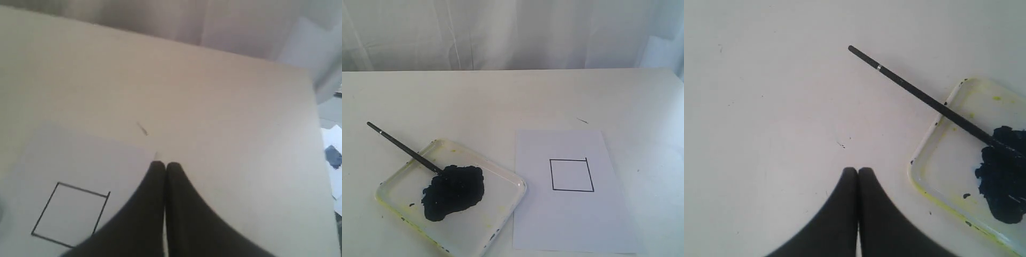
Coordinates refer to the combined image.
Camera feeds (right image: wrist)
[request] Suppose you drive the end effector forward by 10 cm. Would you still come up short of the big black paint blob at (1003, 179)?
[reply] Yes.
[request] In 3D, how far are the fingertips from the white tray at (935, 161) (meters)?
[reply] 0.275 m.
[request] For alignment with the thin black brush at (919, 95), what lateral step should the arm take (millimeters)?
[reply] Right: 90 mm.
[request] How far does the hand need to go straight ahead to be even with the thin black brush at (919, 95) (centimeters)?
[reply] 25.7 cm.
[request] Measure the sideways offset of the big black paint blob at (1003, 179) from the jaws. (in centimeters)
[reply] Right: 19.8 cm.
